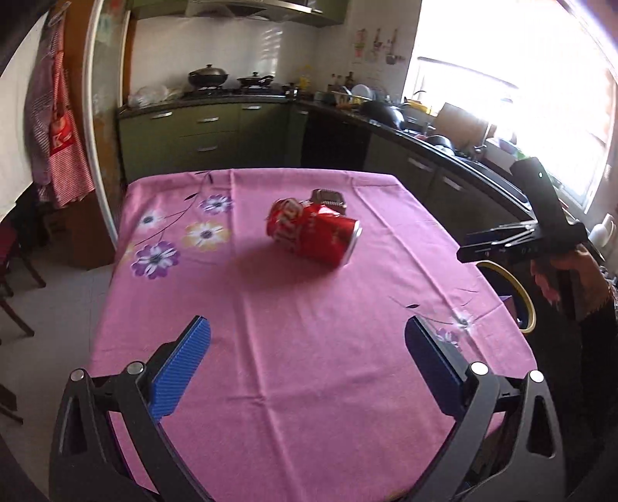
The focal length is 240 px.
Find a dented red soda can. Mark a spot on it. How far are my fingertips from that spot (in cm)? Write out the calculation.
Where the fingertips would meet: at (306, 314), depth: about 13.1 cm
Dented red soda can: at (308, 227), depth: about 28.6 cm
Ahead = object depth - fingertip depth = 28.6 - 13.1 = 15.5 cm
Right of the fingertips: about 0.2 cm
Down from the fingertips: about -6.5 cm
Distance = sqrt(ahead^2 + right^2 + down^2) = sqrt(15.5^2 + 0.2^2 + (-6.5)^2) = 16.8 cm
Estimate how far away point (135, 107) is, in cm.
111.4
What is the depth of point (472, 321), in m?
0.276
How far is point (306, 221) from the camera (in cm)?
28.4
